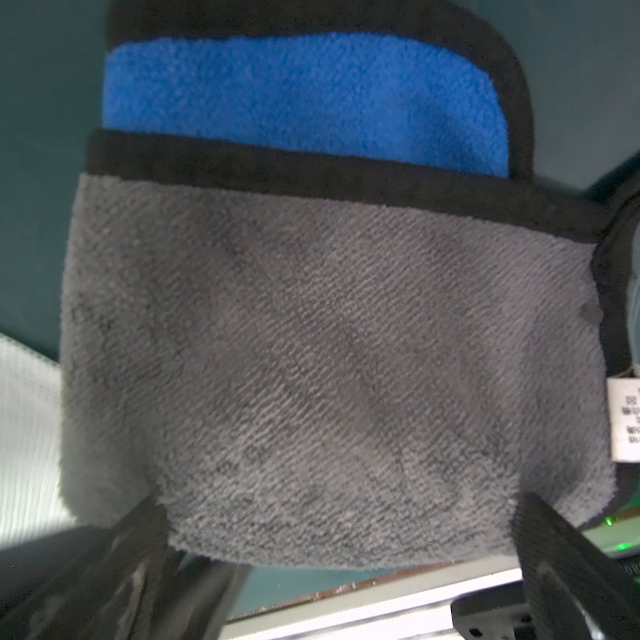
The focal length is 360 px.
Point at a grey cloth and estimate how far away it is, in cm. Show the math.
Location: (328, 355)
Opposite edges: (70, 234), (629, 332)
Size in the image = √((629 − 70)² + (332 − 234)²) = 568 px
Physical size ≈ 16.3 cm
Depth = focal length × physical size ÷ size in the image = 360 × 16.3 ÷ 568 = 10.3 cm
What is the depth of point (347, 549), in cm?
9.7
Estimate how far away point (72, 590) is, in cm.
6.4
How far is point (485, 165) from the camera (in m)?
0.102
